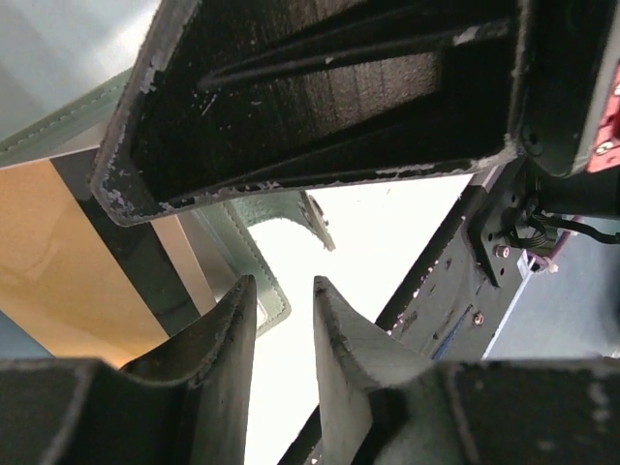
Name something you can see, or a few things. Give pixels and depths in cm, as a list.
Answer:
- tan card (10,253): 8.9 cm

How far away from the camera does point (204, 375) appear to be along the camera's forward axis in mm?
64

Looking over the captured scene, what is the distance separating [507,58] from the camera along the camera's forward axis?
6.5cm

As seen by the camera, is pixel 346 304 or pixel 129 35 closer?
pixel 346 304

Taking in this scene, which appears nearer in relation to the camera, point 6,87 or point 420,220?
point 6,87

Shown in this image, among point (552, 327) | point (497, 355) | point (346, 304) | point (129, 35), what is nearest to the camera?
point (346, 304)

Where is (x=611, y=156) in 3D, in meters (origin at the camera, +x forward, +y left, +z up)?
(0.067, -0.047, 0.012)

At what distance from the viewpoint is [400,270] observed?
25.9 centimetres

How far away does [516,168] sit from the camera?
0.32 m

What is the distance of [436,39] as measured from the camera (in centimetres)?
6.4

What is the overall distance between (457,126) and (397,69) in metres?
0.01

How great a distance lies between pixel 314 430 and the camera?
0.23 m

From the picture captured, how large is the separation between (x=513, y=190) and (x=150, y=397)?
0.33m

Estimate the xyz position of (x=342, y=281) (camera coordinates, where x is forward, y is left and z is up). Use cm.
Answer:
(22.6, -1.7, -2.6)

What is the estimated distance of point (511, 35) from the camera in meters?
0.06

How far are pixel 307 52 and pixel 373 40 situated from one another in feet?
0.04

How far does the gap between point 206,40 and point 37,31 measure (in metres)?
0.09

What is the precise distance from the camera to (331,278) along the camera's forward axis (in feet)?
0.72
